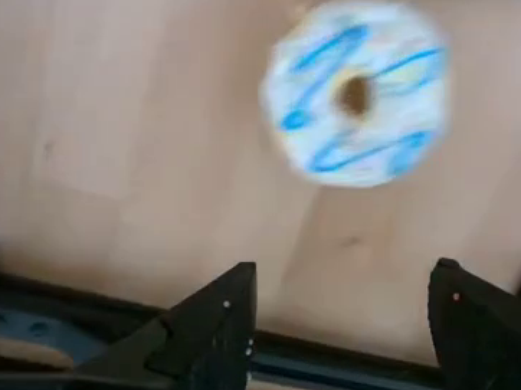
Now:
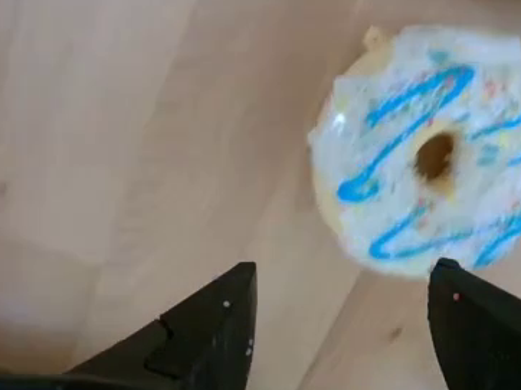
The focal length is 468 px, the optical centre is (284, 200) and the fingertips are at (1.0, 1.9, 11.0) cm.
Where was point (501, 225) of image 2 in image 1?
[405, 140]
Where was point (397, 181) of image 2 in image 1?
[324, 112]
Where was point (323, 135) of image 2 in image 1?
[267, 85]
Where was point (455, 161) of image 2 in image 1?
[367, 96]
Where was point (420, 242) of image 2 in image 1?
[348, 156]
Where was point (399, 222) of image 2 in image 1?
[330, 142]
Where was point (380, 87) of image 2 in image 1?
[304, 45]
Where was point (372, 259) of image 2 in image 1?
[314, 172]
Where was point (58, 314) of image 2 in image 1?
[94, 240]
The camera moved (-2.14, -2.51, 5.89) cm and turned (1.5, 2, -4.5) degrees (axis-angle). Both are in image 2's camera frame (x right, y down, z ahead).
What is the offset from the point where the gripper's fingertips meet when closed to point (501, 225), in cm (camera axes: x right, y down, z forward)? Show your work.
In image 1: (405, 140)
Lens distortion: small
Without the rotation = (405, 140) rotated by (-1.5, -2, 4.5) degrees = (391, 162)
Parallax in x = 391 - 501 = -110 px
Pixels from centre = 391 - 284 = 107 px
Depth = (focal length × move right - pixels from centre × move ahead) / parallax = (468 × (-2.14) - 107 × 5.89) / (-110) = (-1001.52 - 630.23) / (-110) = -1631.75 / (-110) = 14.8 cm
Right of the camera = (x - centre x) × depth / focal length = (501 - 284) × 14.8 / 468 = 6.9 cm
Down from the camera = (y - centre y) × depth / focal length = (225 - 200) × 14.8 / 468 = 0.8 cm
From the fingertips = (right, down, depth) - fingertips = (6.9, 0.8, 14.8) - (1.0, 1.9, 11.0) = (5.9, -1.1, 3.8) cm
Is that point where the fingertips would close? no
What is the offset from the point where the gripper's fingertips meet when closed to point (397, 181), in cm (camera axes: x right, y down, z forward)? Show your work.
In image 1: (324, 112)
Lens distortion: small
Without the rotation = (324, 112) rotated by (-1.5, -2, 4.5) degrees = (314, 128)
Parallax in x = 314 - 397 = -83 px
Pixels from centre = 314 - 284 = 30 px
Depth = (focal length × move right - pixels from centre × move ahead) / parallax = (468 × (-2.14) - 30 × 5.89) / (-83) = (-1001.52 - 176.7) / (-83) = -1178.22 / (-83) = 14.2 cm
Right of the camera = (x - centre x) × depth / focal length = (397 - 284) × 14.2 / 468 = 3.4 cm
Down from the camera = (y - centre y) × depth / focal length = (181 - 200) × 14.2 / 468 = -0.6 cm
From the fingertips = (right, down, depth) - fingertips = (3.4, -0.6, 14.2) - (1.0, 1.9, 11.0) = (2.4, -2.5, 3.2) cm
Is that point where the fingertips would close? no
